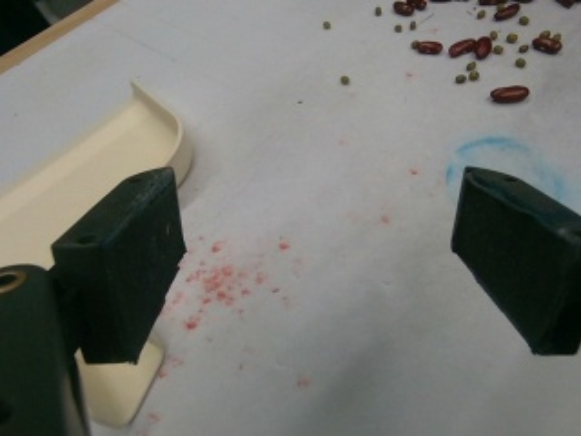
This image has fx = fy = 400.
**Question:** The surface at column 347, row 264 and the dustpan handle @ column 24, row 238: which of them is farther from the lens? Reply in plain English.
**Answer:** Between the surface at column 347, row 264 and the dustpan handle @ column 24, row 238, the greater distance from the camera belongs to the dustpan handle @ column 24, row 238.

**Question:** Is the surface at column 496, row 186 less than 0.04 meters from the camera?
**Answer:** No.

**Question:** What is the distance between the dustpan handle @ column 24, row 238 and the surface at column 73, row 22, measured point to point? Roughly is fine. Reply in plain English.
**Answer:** A straight line from the dustpan handle @ column 24, row 238 to the surface at column 73, row 22 would be 31 centimeters long.

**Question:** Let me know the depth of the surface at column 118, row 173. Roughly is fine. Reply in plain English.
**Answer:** The camera sees the surface at column 118, row 173 at a depth of 23 centimeters.

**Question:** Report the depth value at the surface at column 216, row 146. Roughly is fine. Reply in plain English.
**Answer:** The surface at column 216, row 146 sits 23 centimeters from the camera.

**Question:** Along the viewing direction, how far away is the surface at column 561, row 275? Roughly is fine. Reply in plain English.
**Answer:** The surface at column 561, row 275 lies at roughly 7 centimeters from the camera.

